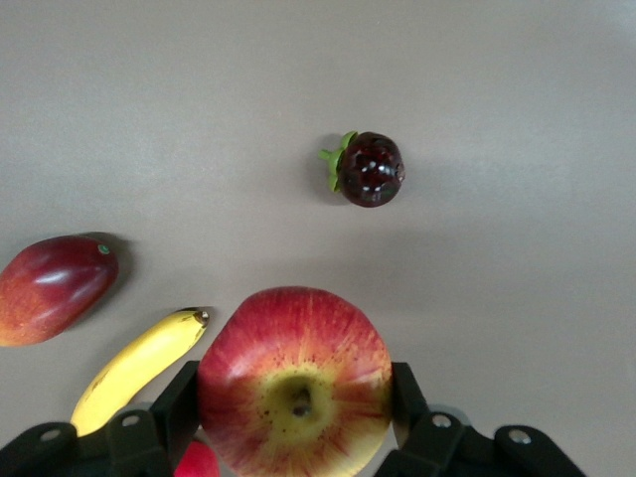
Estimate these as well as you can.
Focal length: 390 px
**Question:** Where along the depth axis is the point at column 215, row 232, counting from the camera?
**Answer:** The depth is 34.8 cm.

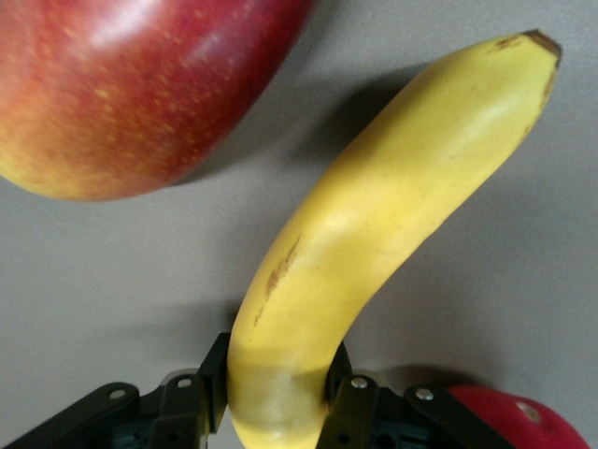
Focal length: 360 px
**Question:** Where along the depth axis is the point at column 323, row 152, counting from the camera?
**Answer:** The depth is 13.8 cm.

